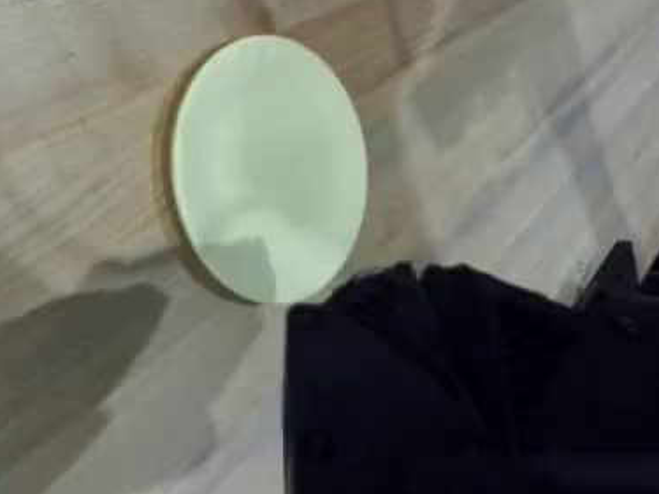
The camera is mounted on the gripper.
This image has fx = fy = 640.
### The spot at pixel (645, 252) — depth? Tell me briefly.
The spot at pixel (645, 252) has a depth from the camera of 67.4 centimeters.

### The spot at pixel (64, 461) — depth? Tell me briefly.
The spot at pixel (64, 461) has a depth from the camera of 21.1 centimeters.

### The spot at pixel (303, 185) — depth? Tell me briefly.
The spot at pixel (303, 185) has a depth from the camera of 28.8 centimeters.

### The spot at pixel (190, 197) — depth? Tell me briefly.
The spot at pixel (190, 197) has a depth from the camera of 23.9 centimeters.

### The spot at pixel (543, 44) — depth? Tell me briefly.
The spot at pixel (543, 44) has a depth from the camera of 48.7 centimeters.

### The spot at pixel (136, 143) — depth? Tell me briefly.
The spot at pixel (136, 143) has a depth from the camera of 22.9 centimeters.

